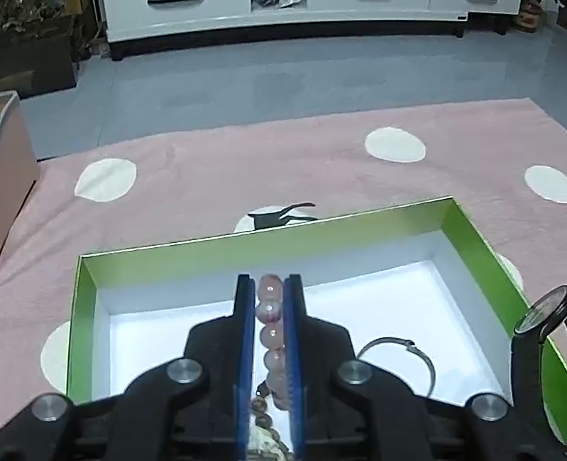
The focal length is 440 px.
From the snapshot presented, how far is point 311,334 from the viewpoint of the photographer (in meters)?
0.094

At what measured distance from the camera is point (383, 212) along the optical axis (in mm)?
303

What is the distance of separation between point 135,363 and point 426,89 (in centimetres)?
150.6

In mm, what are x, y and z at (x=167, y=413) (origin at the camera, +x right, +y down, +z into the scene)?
(-19, 31, 67)

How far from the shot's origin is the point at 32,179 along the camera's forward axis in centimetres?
42.0

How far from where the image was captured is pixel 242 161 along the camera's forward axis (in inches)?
17.97

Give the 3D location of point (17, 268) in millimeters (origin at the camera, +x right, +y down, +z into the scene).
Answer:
(-241, 41, 345)

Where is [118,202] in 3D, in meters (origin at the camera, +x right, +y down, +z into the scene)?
(-0.163, -0.026, 0.409)

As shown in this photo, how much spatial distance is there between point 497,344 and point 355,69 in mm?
1488

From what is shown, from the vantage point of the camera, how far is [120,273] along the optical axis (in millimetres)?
283

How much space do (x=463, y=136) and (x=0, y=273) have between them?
533 millimetres

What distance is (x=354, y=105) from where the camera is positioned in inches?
55.25

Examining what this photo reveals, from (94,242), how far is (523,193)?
442 millimetres

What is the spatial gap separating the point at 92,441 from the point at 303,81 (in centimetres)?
156.0

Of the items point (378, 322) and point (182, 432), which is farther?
point (378, 322)

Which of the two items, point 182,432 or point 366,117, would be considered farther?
point 366,117

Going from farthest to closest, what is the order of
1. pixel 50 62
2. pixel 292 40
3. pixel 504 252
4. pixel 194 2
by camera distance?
pixel 292 40 > pixel 194 2 > pixel 50 62 > pixel 504 252

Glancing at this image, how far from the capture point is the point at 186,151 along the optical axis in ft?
1.518

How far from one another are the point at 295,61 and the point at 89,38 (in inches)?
35.67

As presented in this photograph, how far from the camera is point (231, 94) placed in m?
1.432

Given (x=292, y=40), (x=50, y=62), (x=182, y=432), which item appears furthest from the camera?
(x=292, y=40)

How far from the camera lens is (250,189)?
0.428 metres

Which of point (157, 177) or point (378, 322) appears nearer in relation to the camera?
point (378, 322)
